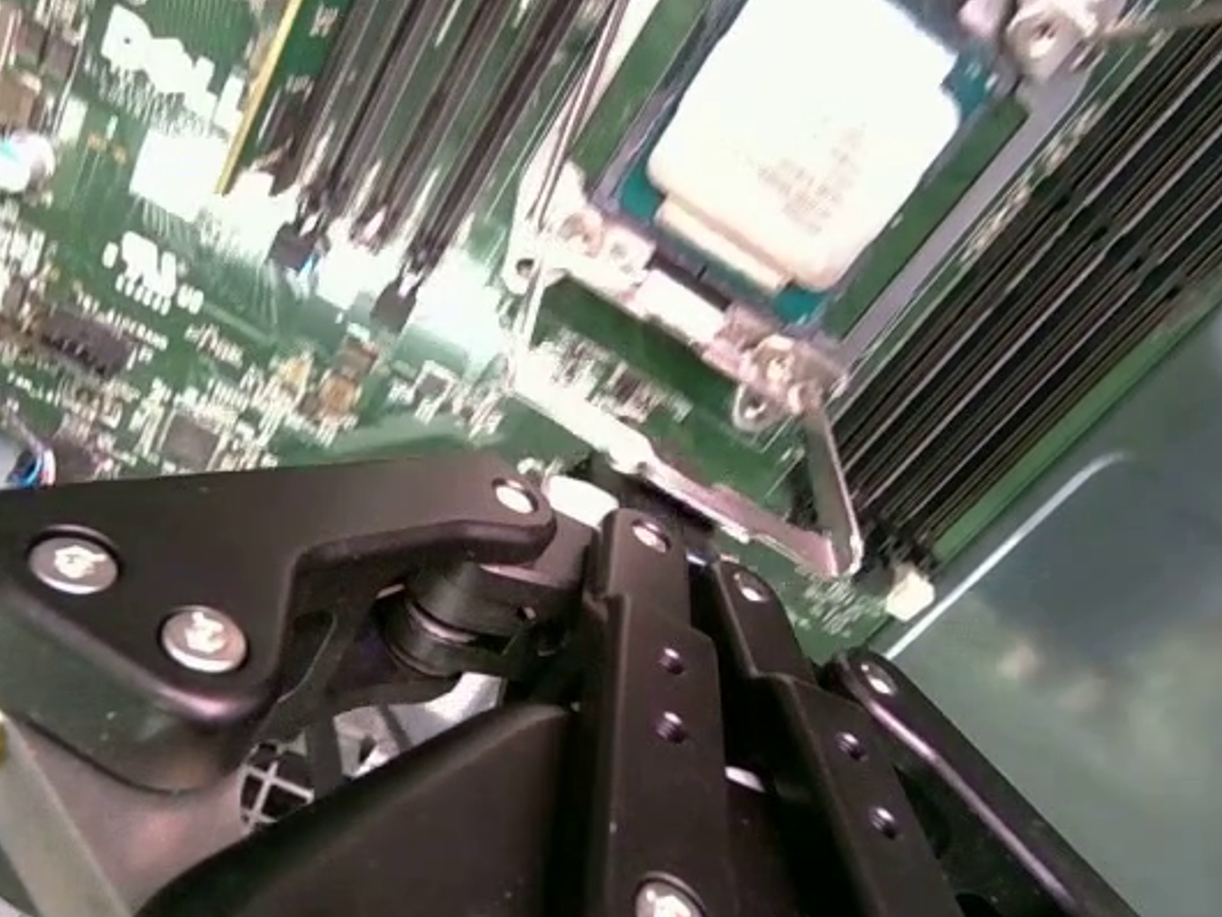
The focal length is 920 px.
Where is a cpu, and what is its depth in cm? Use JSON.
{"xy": [805, 130], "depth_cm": 15.9}
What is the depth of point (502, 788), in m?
0.08
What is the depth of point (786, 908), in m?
0.08
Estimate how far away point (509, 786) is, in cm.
8.1
